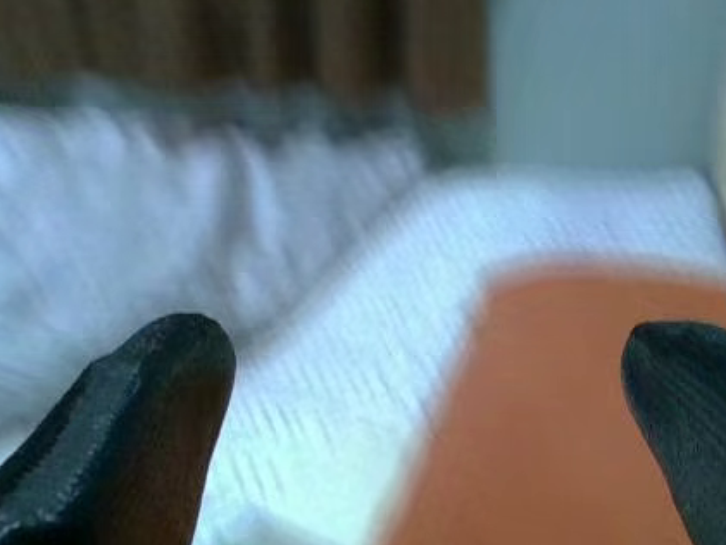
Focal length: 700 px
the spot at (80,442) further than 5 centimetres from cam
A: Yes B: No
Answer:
A
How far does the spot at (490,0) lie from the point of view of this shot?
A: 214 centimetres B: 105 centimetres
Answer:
B
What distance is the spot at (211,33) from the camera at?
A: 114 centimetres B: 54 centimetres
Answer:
A
